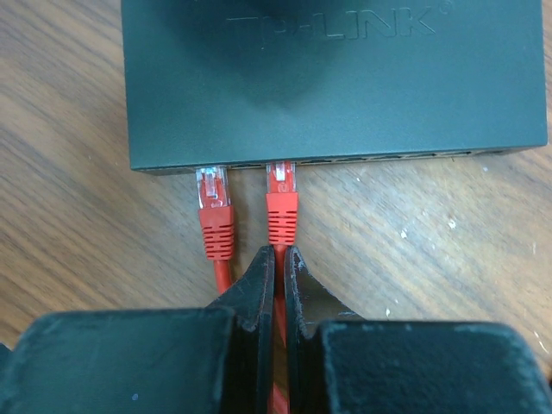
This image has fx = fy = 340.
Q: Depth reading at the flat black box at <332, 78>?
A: The flat black box at <332, 78> lies at roughly 5.1 in from the camera.
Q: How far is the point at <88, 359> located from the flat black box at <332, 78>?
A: distance from the point at <88, 359> to the flat black box at <332, 78> is roughly 4.9 in
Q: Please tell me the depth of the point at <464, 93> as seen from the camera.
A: The camera depth at the point at <464, 93> is 5.1 in.
